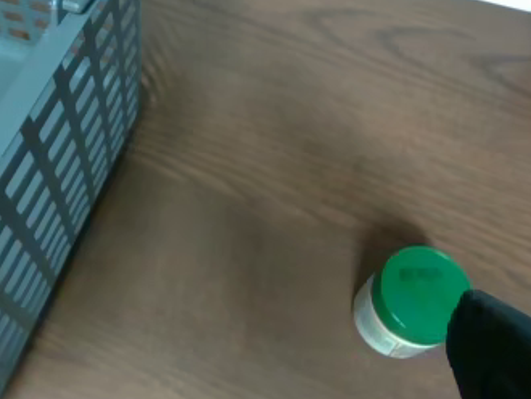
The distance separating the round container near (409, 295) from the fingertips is 32.4 centimeters.
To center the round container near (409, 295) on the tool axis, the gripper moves 15.1 centimeters right and 19.4 centimeters down.
